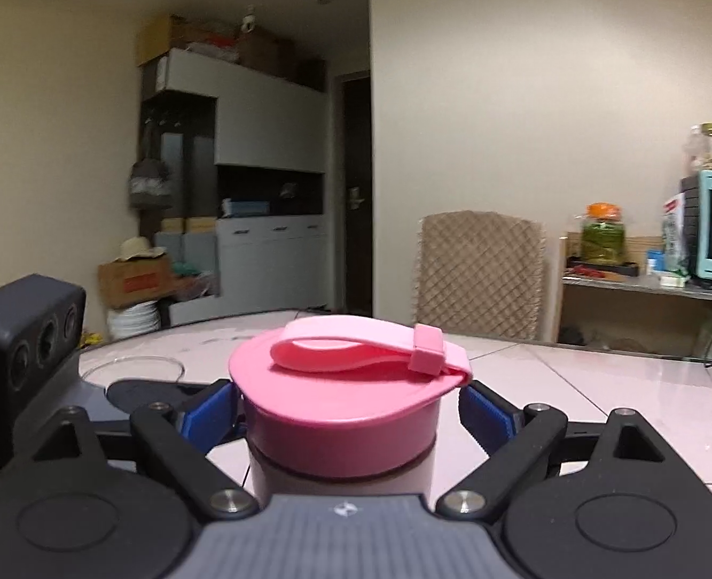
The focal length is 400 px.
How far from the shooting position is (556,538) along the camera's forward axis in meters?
0.042

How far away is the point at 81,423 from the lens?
0.079 metres

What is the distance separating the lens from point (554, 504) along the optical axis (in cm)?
4.9

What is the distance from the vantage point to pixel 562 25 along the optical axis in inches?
38.88

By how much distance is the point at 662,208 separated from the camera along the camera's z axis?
0.934 metres

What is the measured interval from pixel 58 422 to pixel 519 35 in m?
1.492

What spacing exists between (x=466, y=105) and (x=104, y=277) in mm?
1915

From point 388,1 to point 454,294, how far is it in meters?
1.192

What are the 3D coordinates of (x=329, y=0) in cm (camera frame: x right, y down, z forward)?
(-15.7, -180.0, 200.8)

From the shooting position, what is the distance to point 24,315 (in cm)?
9.5

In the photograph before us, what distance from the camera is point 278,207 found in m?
2.986

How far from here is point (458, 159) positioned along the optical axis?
1.290 m

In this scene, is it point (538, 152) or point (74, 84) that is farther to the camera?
point (74, 84)

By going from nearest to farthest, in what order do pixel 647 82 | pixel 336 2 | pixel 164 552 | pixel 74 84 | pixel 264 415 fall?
1. pixel 164 552
2. pixel 264 415
3. pixel 647 82
4. pixel 74 84
5. pixel 336 2

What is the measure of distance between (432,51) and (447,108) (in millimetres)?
243

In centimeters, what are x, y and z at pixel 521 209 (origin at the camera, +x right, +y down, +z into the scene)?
(53.7, -25.8, 119.8)

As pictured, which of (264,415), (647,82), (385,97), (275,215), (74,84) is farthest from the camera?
(275,215)

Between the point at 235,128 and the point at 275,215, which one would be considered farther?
the point at 275,215

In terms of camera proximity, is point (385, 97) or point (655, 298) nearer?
point (655, 298)

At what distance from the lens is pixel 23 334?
9.0 cm

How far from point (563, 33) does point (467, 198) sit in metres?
0.702

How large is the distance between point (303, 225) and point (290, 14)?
5.087 ft

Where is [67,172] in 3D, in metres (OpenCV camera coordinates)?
(-1.564, -0.643, 1.679)
